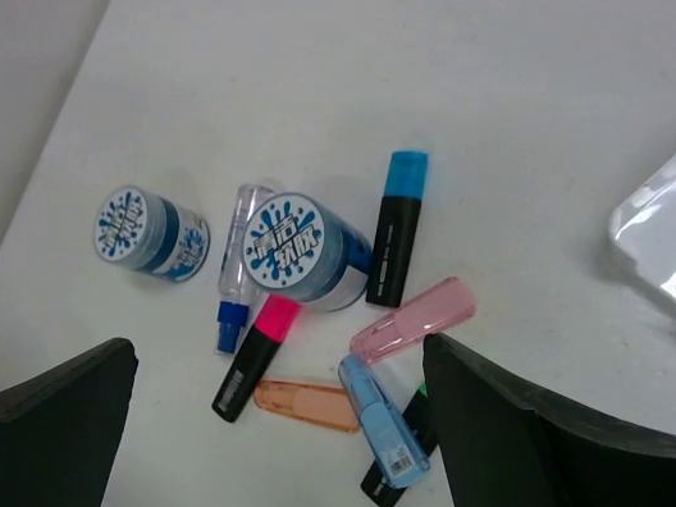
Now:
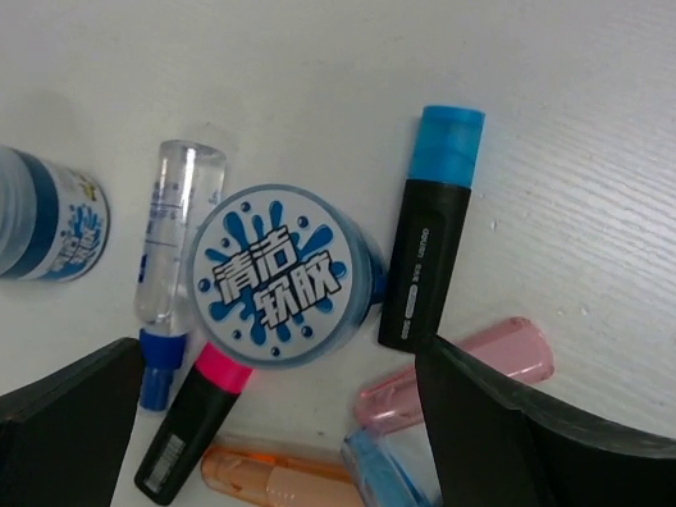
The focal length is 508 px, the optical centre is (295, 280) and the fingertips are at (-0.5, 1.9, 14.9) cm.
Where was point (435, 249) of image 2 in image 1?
[398, 237]
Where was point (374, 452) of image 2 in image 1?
[356, 369]
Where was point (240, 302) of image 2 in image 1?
[266, 258]
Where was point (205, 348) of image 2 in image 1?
[260, 313]
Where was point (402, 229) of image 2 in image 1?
[380, 227]
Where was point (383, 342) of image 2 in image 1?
[368, 300]
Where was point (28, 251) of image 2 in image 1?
[160, 251]
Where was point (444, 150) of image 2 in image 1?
[404, 177]
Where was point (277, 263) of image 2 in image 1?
[286, 234]
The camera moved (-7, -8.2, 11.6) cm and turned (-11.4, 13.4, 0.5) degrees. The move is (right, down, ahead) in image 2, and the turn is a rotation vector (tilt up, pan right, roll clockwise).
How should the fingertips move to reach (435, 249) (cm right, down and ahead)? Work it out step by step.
Same point in image 1: (398, 237)
Lens distortion: small
Without the rotation = (398, 237) rotated by (11.4, -13.4, -0.5) degrees = (278, 133)
Shift in x = 278 - 435 = -157 px
Pixels from centre = 278 - 295 = -17 px
Depth = (focal length * move right - pixels from centre * move ahead) / shift = (508 * (-7) - (-17) * 11.6) / (-157) = (-3556 - (-197.2)) / (-157) = -3358.8 / (-157) = 21.4 cm
Right of the camera = (x - centre x) * depth / focal length = (435 - 295) * 21.4 / 508 = 5.9 cm
Down from the camera = (y - centre y) * depth / focal length = (249 - 280) * 21.4 / 508 = -1.3 cm
Offset = (right, down, depth) - fingertips = (5.9, -1.3, 21.4) - (-0.5, 1.9, 14.9) = (6.4, -3.2, 6.5) cm
Would closing now pinch that exact spot? no
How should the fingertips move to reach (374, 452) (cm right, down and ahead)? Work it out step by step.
Same point in image 1: (356, 369)
Lens distortion: small
Without the rotation = (356, 369) rotated by (11.4, -13.4, -0.5) degrees = (237, 267)
Shift in y = 267 - 452 = -185 px
Pixels from centre = 267 - 280 = -13 px
Depth = (focal length * move down - pixels from centre * move ahead) / shift = (508 * (-8.2) - (-13) * 11.6) / (-185) = (-4165.6 - (-150.8)) / (-185) = -4014.8 / (-185) = 21.7 cm
Right of the camera = (x - centre x) * depth / focal length = (374 - 295) * 21.7 / 508 = 3.4 cm
Down from the camera = (y - centre y) * depth / focal length = (452 - 280) * 21.7 / 508 = 7.3 cm
Offset = (right, down, depth) - fingertips = (3.4, 7.3, 21.7) - (-0.5, 1.9, 14.9) = (3.9, 5.4, 6.8) cm
Would closing now pinch that exact spot? no
